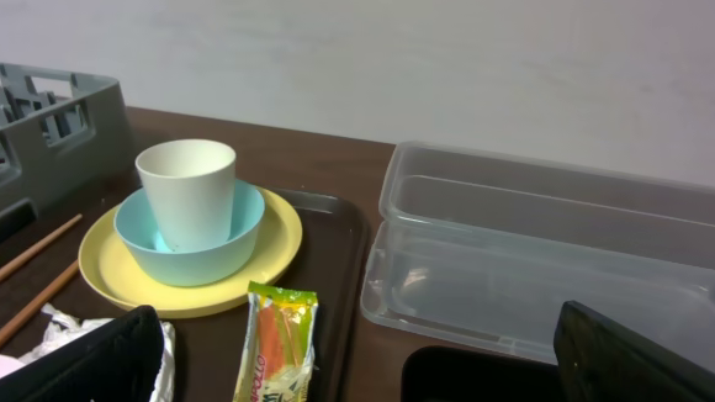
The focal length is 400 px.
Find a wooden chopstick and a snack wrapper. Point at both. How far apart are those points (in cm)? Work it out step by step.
Wooden chopstick: at (62, 229), depth: about 37.0 cm
Snack wrapper: at (275, 369), depth: about 25.0 cm
Gap in the image plane: about 23.5 cm
Depth gap = 37.0 - 25.0 = 12.0 cm
Straight-line distance = sqrt(gap in the image plane^2 + depth gap^2) = sqrt(23.5^2 + 12.0^2) = 26.4 cm
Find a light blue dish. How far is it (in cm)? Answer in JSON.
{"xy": [185, 269], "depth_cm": 30.2}
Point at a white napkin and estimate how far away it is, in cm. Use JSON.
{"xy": [64, 328], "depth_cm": 26.7}
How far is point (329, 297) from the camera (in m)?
0.324
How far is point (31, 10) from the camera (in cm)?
61.4
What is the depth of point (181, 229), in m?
0.315
